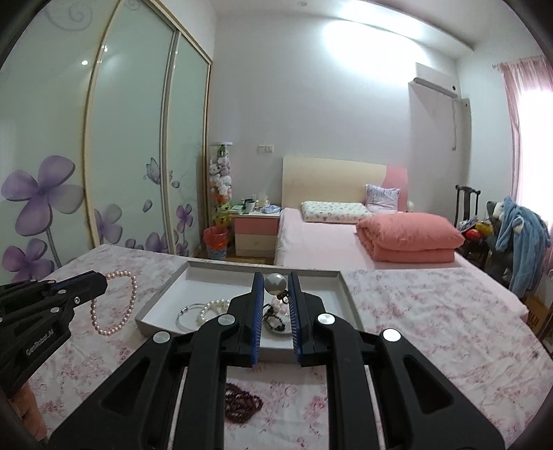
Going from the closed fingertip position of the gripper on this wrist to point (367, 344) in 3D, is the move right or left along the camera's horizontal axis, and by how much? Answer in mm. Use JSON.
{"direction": "right", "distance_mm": 34}

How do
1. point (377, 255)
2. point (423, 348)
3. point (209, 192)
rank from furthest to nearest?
point (209, 192)
point (377, 255)
point (423, 348)

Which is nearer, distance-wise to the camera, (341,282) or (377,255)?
(341,282)

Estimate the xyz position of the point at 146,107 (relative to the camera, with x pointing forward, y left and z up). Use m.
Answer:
(1.119, 0.910, 0.814)

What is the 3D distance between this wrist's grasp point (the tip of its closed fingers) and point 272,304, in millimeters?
224

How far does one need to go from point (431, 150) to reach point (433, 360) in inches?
111.18

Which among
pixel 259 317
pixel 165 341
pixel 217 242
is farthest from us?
pixel 217 242

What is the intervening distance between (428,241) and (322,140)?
1570 millimetres

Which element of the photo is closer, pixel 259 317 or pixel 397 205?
pixel 259 317

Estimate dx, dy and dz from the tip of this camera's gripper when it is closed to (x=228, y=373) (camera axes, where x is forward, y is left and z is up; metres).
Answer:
(0.085, 0.061, -0.148)

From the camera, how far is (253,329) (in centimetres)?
7.5

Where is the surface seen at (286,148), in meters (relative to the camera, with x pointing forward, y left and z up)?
(2.229, -0.112, 0.832)

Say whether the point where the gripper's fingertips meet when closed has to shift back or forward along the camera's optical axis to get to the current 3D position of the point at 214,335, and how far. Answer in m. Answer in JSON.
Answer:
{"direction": "back", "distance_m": 0.062}

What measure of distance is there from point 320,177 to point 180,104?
1.60 metres

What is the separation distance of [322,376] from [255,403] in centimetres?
9.0

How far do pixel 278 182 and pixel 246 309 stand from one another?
2297mm

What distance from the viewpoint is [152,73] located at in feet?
3.50

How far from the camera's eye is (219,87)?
206.0 centimetres

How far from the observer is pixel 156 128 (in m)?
1.31

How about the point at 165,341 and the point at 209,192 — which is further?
the point at 209,192

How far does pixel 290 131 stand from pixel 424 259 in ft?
5.95

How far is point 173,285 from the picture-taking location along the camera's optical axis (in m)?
0.36

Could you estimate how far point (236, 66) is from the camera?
6.497 feet

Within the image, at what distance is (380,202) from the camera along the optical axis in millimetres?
2104

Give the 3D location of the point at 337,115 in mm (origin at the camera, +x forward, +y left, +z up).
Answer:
(2088, -681, 1219)

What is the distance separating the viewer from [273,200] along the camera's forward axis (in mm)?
2381

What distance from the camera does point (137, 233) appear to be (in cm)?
122.9
